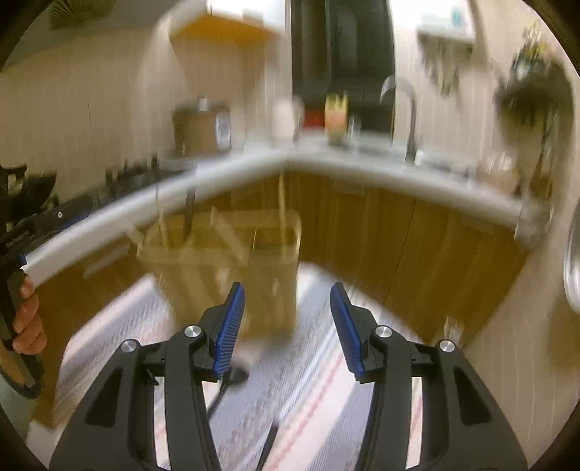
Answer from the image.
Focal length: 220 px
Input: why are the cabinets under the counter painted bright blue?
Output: they aren't blue, they're a brown wood colour.
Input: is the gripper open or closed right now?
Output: it's open, with a wide gap between its two dark fingers.
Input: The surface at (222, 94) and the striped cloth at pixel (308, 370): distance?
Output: 1371 millimetres
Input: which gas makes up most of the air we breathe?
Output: nitrogen
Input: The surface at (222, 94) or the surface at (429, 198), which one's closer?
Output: the surface at (429, 198)
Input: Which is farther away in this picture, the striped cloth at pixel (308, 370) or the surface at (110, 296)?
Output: the surface at (110, 296)
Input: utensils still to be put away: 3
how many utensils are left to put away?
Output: 3 utensils
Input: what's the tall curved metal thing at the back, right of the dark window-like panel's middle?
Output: a faucet
